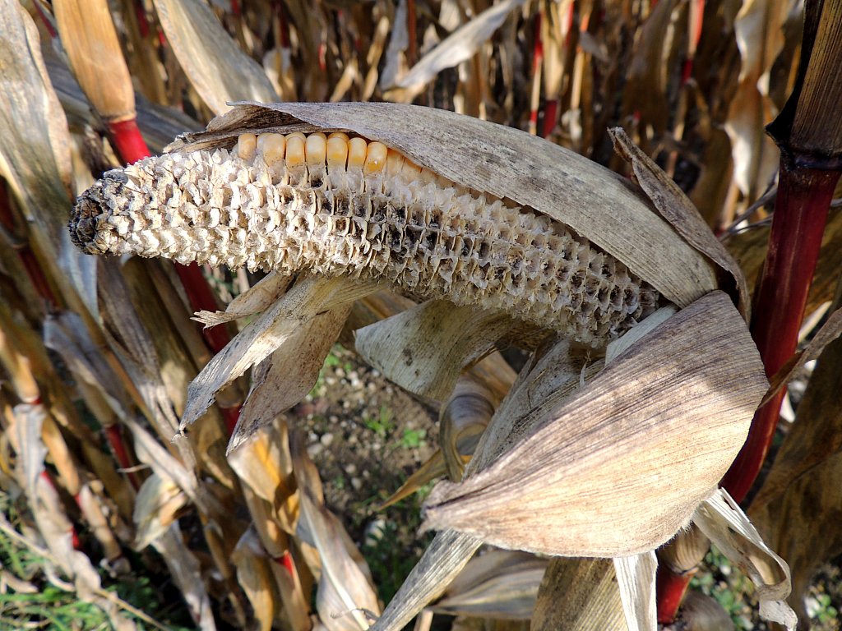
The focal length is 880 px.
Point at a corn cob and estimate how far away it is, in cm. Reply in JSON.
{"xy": [360, 230], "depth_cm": 21.7}
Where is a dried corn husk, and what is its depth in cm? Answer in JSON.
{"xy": [500, 179], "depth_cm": 22.0}
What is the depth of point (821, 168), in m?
0.212
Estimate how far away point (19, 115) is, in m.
0.284
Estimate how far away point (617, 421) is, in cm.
19.9
